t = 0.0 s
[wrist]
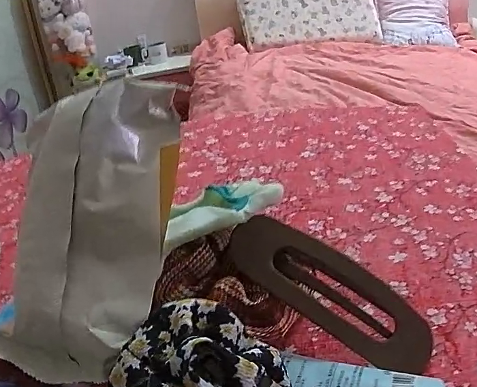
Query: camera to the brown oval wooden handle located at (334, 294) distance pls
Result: About 177 millimeters
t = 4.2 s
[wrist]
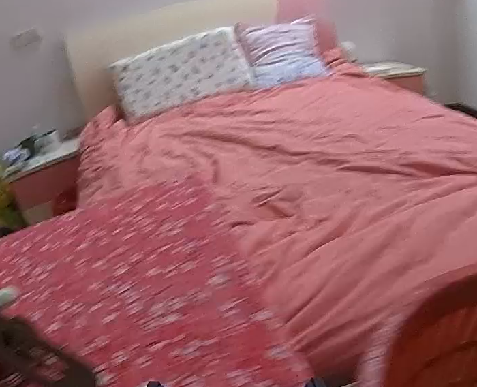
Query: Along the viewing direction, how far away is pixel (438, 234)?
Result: About 754 millimeters
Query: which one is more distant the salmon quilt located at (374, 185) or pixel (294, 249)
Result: The salmon quilt located at (374, 185)
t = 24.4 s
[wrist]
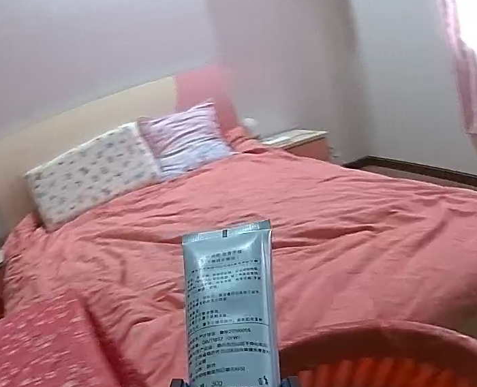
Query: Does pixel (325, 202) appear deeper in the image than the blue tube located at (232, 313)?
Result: Yes
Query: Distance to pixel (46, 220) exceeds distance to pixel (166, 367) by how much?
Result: About 1246 millimeters
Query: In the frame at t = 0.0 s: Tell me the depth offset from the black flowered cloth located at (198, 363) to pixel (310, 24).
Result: About 1772 millimeters
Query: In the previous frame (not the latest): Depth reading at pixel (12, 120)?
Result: About 2116 millimeters
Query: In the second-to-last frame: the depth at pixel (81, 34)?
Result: About 2036 millimeters
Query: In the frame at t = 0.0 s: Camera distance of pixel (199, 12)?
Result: About 2013 millimeters
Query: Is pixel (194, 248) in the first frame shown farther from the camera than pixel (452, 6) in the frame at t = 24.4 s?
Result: No
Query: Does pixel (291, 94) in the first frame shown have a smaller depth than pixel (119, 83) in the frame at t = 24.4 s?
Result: Yes
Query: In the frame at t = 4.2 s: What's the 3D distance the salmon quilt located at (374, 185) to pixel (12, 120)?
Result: About 1989 millimeters
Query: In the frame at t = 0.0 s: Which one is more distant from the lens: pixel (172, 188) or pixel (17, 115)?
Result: Pixel (17, 115)
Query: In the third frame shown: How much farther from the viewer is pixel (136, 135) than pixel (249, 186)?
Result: About 515 millimeters
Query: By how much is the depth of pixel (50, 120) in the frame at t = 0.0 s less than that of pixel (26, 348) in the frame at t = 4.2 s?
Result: 74 millimeters
